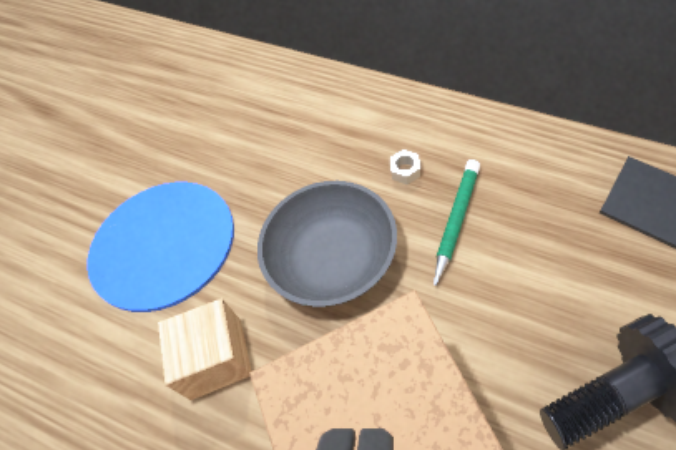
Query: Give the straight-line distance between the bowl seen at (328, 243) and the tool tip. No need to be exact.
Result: From the fingertips, the distance to the bowl comes to 0.23 meters.
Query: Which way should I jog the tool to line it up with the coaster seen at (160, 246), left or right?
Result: Aligning the TCP with the coaster requires a shift to the left.
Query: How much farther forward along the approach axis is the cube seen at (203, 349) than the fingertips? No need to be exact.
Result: In the pointing direction, the distance still to close between the jaws and the cube seen at (203, 349) is 0.15 meters.
